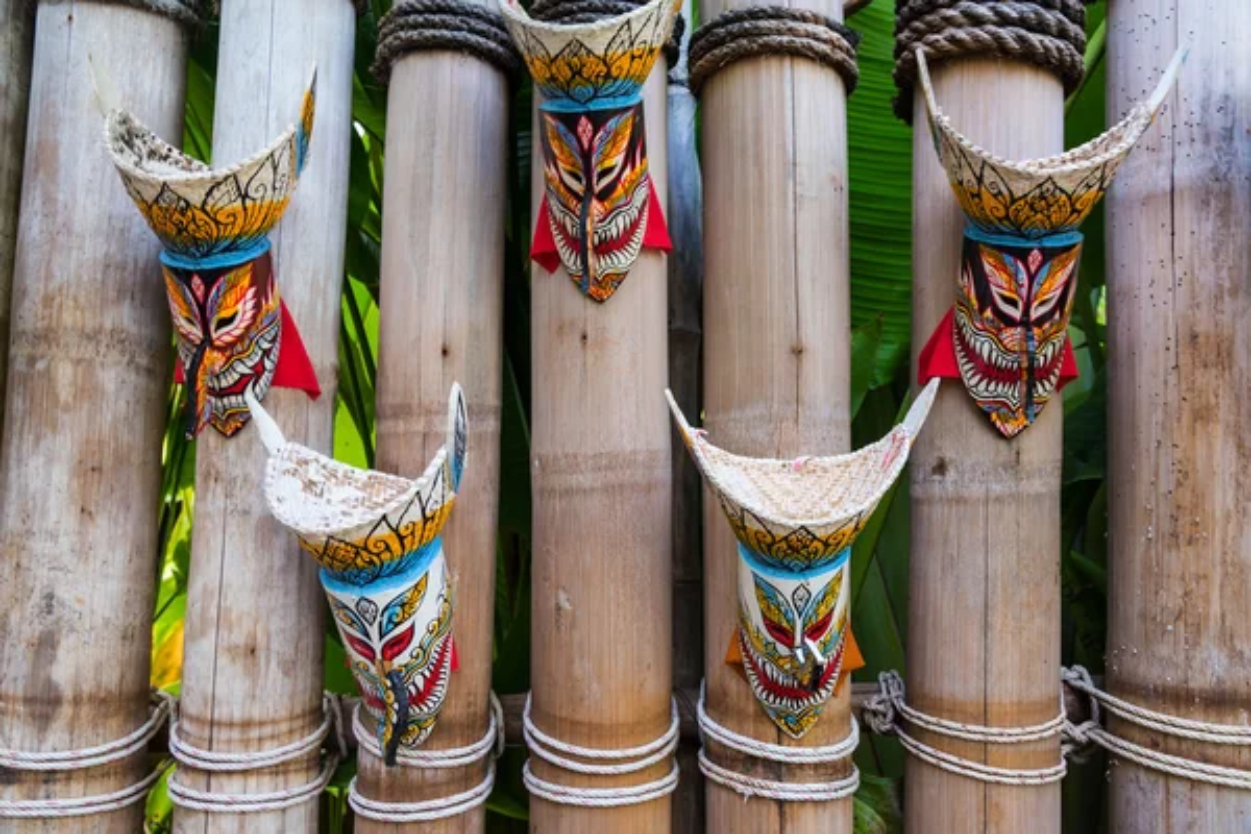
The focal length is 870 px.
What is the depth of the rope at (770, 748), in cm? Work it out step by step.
Opposite edges: (696, 713), (856, 748)
Actual size: about 13.0 cm
Apparent size = sqrt((856 - 696)^2 + (748 - 713)^2) = 164 px
Distance = focal length * actual size / apparent size = 870 * 13.0 / 164 = 69.0 cm
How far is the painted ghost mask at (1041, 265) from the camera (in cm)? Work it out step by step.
Opposite edges: (920, 46), (920, 381)
Actual size: about 26.1 cm
Apparent size = 381 - 46 = 335 px
Distance = focal length * actual size / apparent size = 870 * 26.1 / 335 = 67.8 cm
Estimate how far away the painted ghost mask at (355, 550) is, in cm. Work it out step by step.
Opposite edges: (246, 393), (393, 763)
Actual size: about 28.1 cm
Apparent size = sqrt((393 - 246)^2 + (763 - 393)^2) = 398 px
Distance = focal length * actual size / apparent size = 870 * 28.1 / 398 = 61.4 cm
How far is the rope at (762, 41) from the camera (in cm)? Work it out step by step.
Opposite edges: (687, 51), (857, 50)
Actual size: about 14.2 cm
Apparent size = sqrt((857 - 687)^2 + (51 - 50)^2) = 170 px
Distance = focal length * actual size / apparent size = 870 * 14.2 / 170 = 72.7 cm
